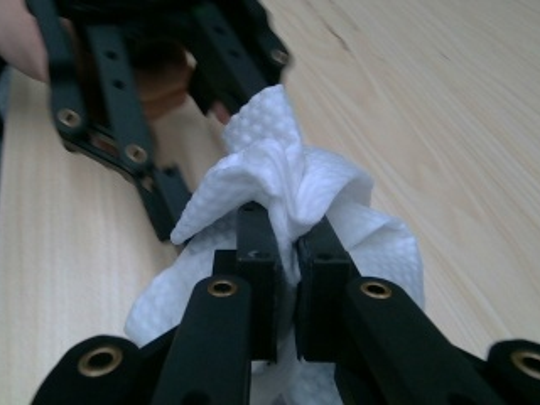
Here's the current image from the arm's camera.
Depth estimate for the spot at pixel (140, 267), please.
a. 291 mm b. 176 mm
b
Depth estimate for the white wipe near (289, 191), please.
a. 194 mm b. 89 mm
b
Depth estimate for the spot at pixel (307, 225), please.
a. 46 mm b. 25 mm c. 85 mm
c
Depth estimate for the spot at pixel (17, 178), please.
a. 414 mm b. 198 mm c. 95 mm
b
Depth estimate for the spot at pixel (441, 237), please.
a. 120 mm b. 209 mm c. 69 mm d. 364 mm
b
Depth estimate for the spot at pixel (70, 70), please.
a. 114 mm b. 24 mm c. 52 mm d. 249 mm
a
